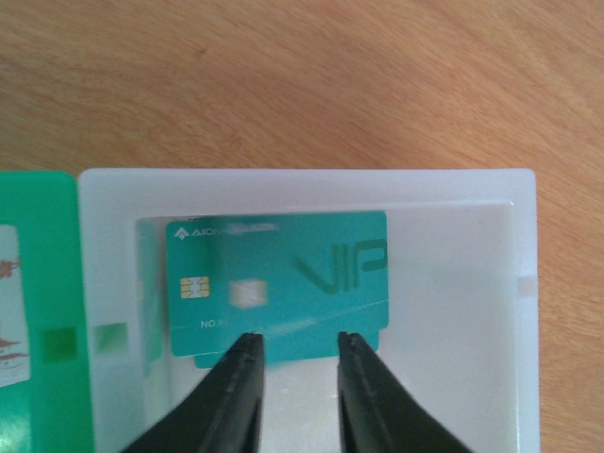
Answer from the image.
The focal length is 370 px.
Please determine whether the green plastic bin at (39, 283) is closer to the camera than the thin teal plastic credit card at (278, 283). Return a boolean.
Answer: true
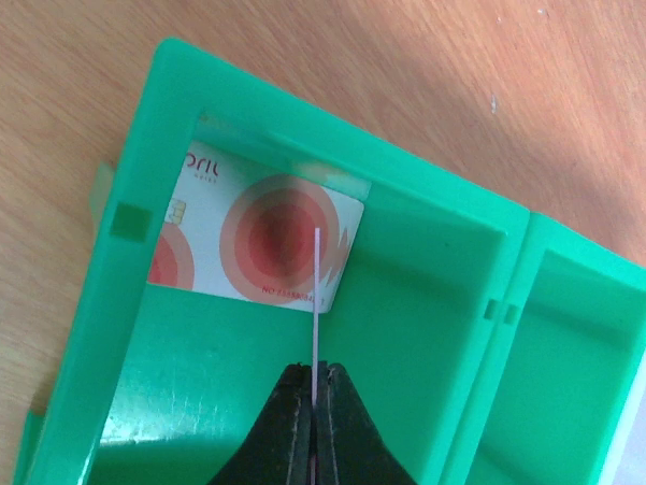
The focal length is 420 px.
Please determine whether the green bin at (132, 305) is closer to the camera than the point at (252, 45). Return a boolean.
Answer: true
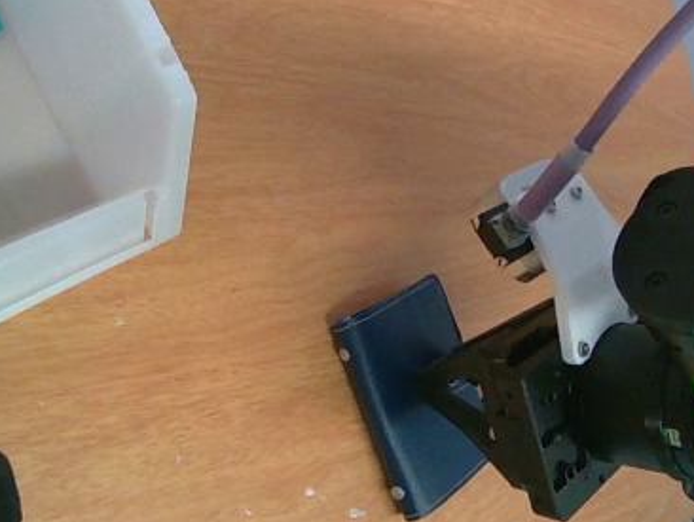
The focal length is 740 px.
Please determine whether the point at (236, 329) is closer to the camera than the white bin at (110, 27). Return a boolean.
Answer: false
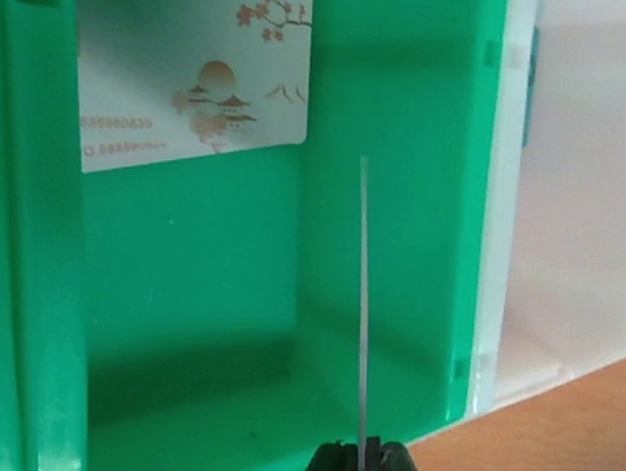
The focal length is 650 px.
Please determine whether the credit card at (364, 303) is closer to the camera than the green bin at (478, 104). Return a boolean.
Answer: false
